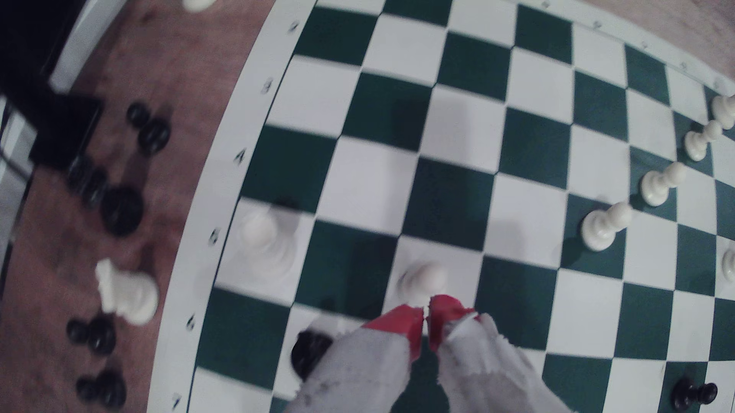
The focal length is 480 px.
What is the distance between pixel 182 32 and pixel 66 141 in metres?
0.091

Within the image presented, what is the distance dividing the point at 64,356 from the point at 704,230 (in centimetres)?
34.9

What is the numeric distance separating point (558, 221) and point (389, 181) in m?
0.079

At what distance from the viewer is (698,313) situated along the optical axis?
0.631 feet

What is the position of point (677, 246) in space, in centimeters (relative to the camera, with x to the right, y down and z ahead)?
(15.3, 1.6, 20.2)

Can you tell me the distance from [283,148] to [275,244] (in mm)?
56

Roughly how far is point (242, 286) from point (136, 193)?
71 mm

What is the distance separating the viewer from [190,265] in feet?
0.622

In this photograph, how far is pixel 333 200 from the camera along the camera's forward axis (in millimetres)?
201

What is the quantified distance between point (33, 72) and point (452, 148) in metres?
0.211

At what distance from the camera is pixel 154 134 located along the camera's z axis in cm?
19.8

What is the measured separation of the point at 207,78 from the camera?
0.215 m

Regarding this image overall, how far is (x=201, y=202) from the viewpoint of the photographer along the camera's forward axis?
0.649 feet

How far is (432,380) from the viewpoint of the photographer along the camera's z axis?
181mm

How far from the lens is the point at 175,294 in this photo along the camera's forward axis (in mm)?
185

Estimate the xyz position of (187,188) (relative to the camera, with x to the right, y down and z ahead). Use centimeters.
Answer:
(-9.1, -1.3, 19.9)

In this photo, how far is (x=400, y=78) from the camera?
218 mm

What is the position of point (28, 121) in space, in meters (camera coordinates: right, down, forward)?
(-0.179, -0.048, 0.161)
